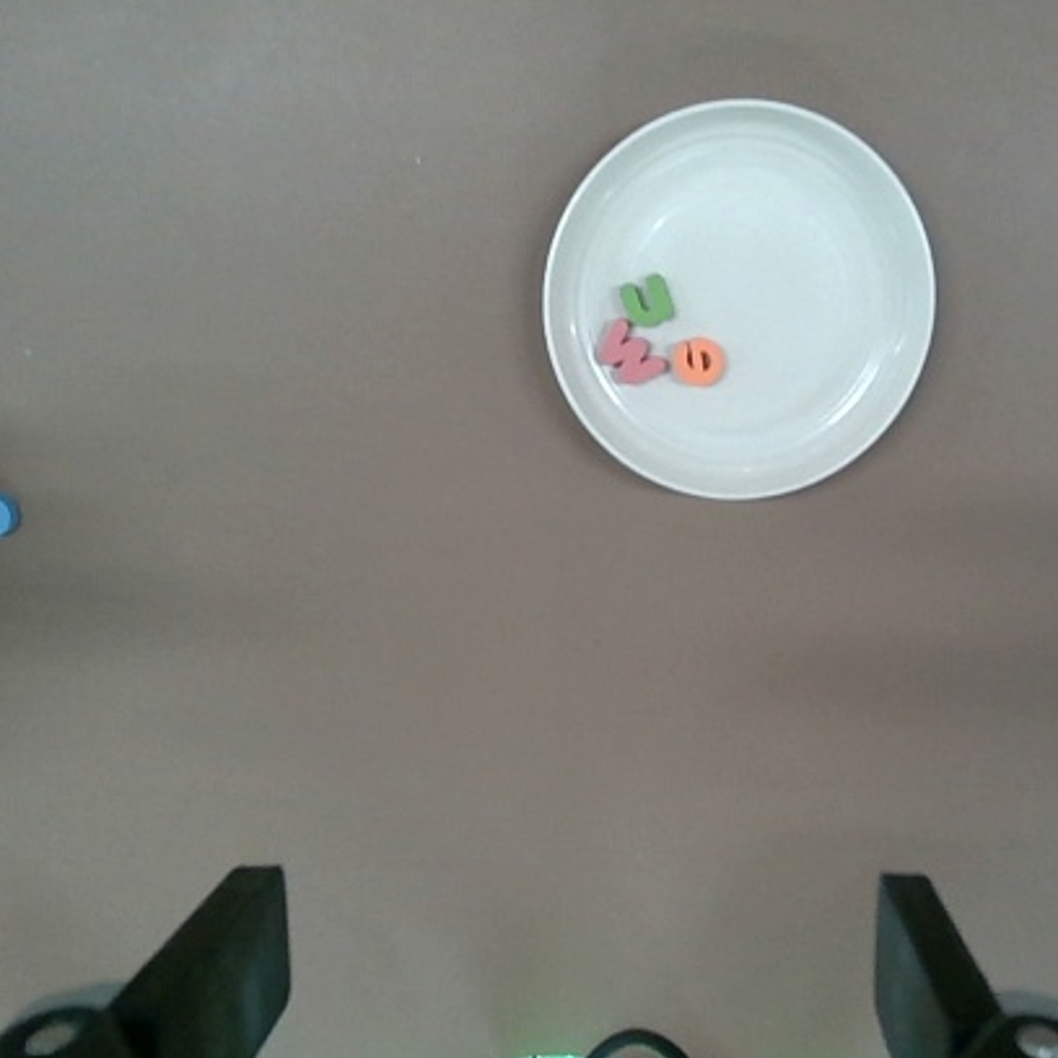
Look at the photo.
Looking at the plate at <787, 239>, how wide is it in m? Digits only.
0.197
Let me know the depth of the plate at <787, 239>. (in m) Digits only.
0.517
